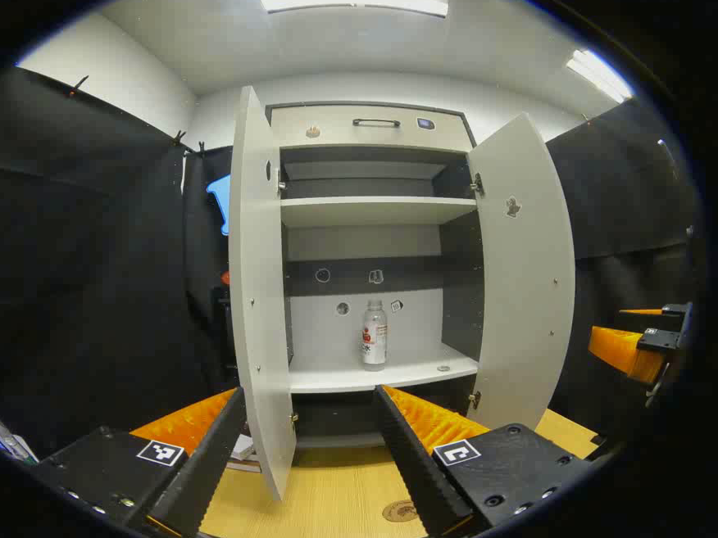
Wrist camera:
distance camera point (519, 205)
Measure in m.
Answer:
0.425
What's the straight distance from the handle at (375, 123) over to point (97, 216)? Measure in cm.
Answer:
84.5
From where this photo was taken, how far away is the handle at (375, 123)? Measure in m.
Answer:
0.530
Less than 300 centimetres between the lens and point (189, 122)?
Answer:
Yes.
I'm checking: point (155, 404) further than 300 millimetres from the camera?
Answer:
Yes.
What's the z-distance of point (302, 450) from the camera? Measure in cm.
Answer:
47.7
